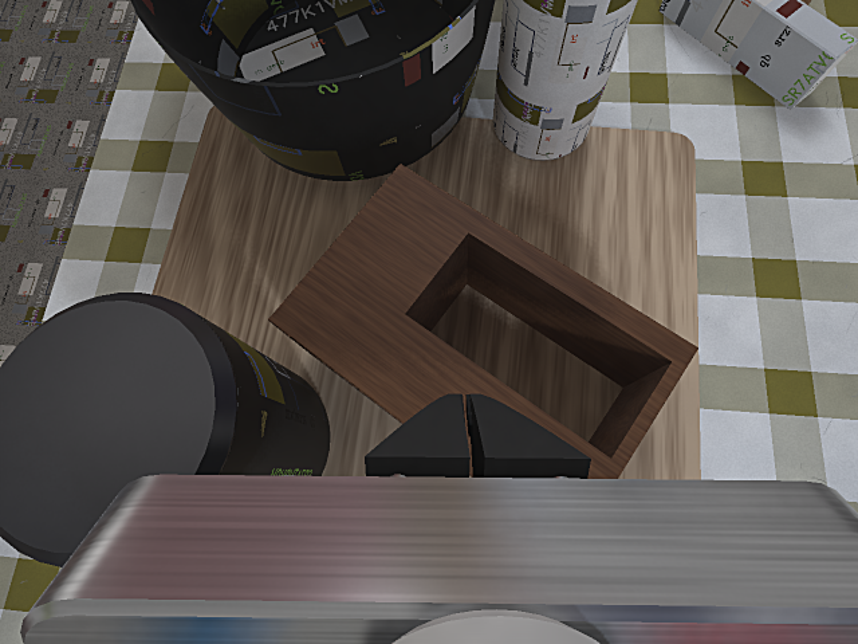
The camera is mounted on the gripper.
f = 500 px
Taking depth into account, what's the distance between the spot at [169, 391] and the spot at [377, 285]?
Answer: 8.6 cm
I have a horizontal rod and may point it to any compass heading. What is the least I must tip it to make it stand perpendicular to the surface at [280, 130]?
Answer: 8°
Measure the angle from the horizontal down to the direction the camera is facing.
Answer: 73°
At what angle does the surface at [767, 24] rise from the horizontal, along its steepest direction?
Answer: 90°
